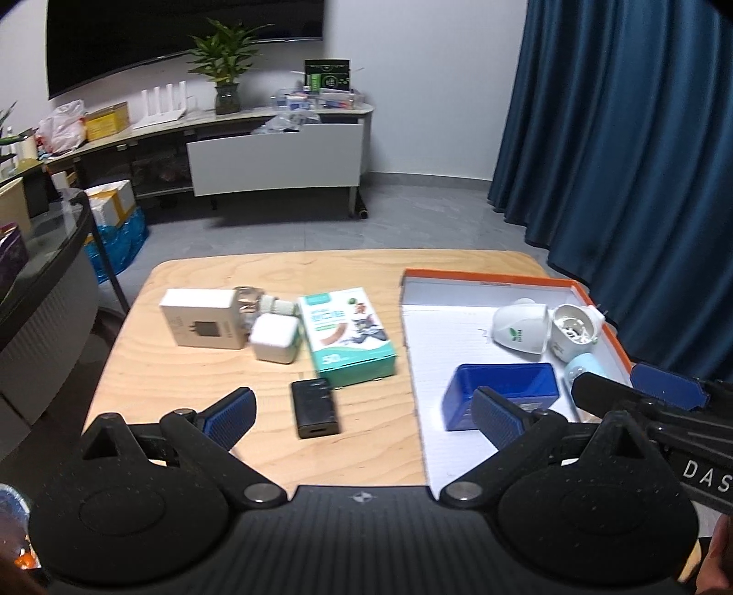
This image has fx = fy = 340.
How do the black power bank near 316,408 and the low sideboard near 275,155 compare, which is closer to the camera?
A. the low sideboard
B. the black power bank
B

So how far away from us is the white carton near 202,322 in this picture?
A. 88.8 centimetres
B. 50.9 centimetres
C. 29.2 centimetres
C

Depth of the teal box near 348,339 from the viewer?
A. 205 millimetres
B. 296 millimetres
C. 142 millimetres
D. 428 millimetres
B

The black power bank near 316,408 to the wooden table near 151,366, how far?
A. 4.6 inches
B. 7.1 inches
B

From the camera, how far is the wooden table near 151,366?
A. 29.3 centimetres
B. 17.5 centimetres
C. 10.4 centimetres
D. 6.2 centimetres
A

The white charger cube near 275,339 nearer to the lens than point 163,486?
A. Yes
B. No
B

